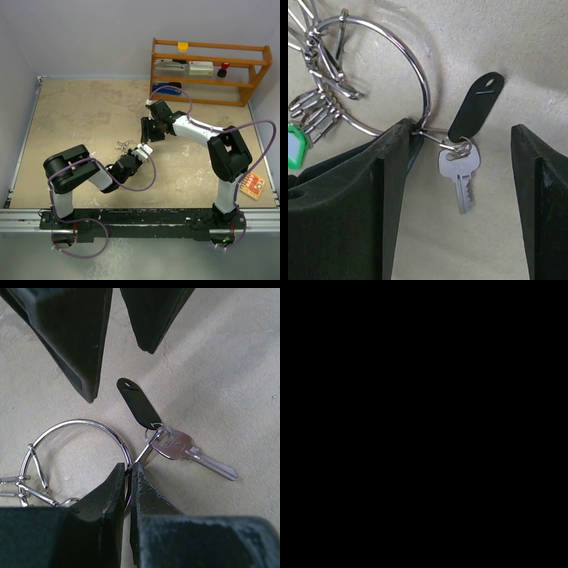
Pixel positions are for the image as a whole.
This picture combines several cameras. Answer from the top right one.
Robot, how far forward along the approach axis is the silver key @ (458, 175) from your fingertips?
1.3 cm in the pointing direction.
